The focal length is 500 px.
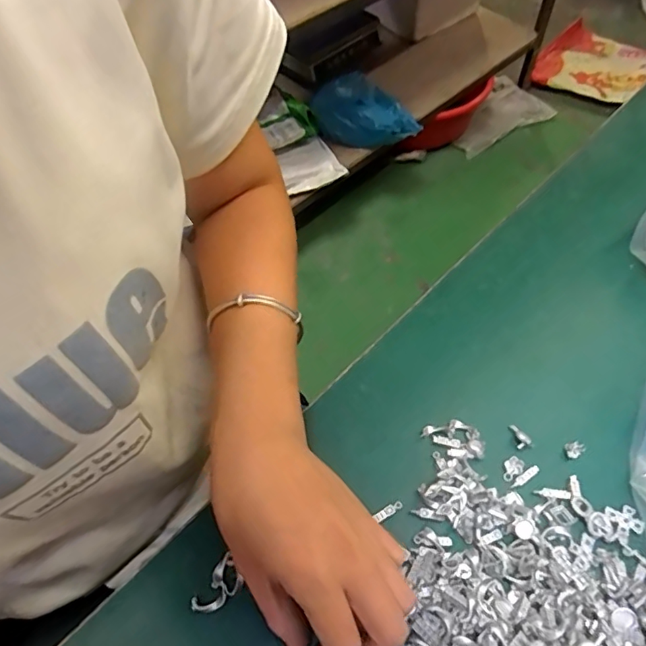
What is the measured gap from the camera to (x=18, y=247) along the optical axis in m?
0.171

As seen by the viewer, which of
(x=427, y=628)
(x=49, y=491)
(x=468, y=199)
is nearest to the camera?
(x=49, y=491)

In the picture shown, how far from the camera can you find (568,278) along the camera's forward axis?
40.0cm

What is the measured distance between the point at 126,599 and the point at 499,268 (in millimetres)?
341

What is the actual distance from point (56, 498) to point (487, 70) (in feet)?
5.094

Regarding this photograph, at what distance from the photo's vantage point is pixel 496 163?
158.6 cm

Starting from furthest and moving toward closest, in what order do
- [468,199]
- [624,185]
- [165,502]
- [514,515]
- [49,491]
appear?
[468,199] > [624,185] > [165,502] > [514,515] > [49,491]

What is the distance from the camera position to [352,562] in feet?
0.743

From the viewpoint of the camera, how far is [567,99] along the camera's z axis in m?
1.685

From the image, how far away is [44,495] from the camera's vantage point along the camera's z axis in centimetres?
22.2

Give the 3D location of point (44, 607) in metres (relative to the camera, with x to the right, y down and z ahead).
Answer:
(-0.174, 0.178, 0.313)

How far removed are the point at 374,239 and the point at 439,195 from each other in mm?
325

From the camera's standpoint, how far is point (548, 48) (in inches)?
71.35

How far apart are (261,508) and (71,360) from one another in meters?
0.108

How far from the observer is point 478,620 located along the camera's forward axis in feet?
0.849

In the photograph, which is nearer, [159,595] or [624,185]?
[159,595]

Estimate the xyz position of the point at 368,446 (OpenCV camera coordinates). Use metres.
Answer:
(0.029, 0.080, 0.325)

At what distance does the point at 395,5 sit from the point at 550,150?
653 mm

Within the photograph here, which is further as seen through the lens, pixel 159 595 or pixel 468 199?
pixel 468 199

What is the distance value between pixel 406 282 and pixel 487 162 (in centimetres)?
57.4

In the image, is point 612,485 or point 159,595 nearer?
point 159,595

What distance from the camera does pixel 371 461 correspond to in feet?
1.050

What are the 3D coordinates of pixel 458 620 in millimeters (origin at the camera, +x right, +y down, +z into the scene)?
(70, 153, 259)
